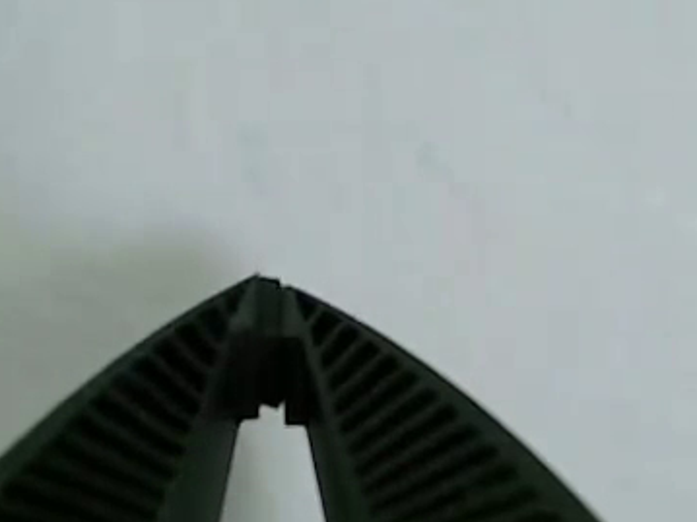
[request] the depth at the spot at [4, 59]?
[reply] 14.4 cm.
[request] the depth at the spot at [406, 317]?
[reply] 14.0 cm.
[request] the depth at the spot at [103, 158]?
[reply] 14.3 cm.
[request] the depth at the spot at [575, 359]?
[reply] 14.0 cm.
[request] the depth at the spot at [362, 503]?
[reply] 8.7 cm.
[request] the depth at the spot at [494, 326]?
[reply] 14.0 cm.
